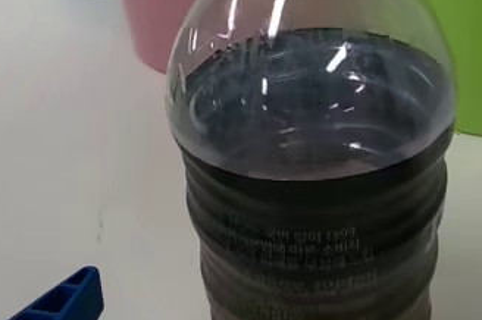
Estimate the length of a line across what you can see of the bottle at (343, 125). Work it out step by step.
True size ≈ 6.3 cm
Edges: (171, 125), (453, 125)
Apparent size = 453 - 171 = 282 px
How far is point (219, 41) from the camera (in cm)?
11.9
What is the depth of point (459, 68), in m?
0.30
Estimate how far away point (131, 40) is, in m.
0.45
